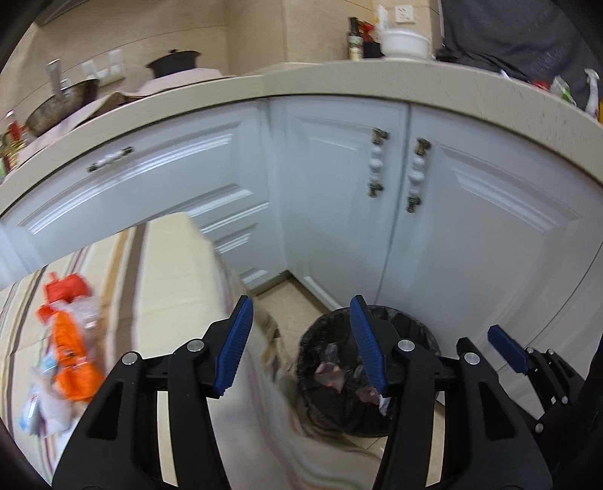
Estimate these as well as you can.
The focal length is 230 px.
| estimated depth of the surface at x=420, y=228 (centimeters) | 35.7 |
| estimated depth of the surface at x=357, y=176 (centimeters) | 42.2 |
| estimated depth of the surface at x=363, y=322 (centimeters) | 9.7 |
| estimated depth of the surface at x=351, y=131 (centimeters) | 38.0 |
